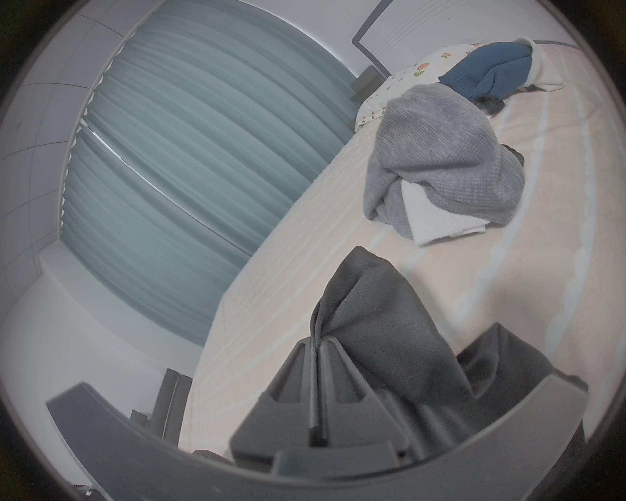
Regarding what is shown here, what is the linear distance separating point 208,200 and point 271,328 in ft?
4.040

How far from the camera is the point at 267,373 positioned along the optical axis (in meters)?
0.250

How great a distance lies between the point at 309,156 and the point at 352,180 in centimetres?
86.4

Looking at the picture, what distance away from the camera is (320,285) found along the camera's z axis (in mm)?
291

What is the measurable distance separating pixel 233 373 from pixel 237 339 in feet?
0.380

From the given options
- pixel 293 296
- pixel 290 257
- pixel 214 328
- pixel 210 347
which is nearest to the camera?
pixel 293 296

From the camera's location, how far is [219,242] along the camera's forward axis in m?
1.316

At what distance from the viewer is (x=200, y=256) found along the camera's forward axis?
1337 mm

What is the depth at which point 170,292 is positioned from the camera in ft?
4.731

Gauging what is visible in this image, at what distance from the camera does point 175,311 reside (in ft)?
5.109

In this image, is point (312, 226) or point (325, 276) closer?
point (325, 276)

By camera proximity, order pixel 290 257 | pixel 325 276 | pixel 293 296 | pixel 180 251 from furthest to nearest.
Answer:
pixel 180 251, pixel 290 257, pixel 293 296, pixel 325 276

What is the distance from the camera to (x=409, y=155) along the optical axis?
0.151 m

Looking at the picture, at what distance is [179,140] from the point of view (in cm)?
91.4

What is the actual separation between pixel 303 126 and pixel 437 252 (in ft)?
4.241

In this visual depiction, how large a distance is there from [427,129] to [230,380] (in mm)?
592

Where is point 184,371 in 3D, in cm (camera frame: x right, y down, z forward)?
(-155.9, 146.4, 145.9)

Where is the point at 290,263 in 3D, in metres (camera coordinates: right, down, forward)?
(-0.060, 0.034, 0.464)

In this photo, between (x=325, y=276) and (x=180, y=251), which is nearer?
(x=325, y=276)

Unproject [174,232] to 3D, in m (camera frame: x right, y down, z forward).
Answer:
(-1.190, -0.163, 1.202)

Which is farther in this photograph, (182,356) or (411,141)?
(182,356)

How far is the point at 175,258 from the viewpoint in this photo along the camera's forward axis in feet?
4.266

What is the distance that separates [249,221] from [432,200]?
4.314 ft
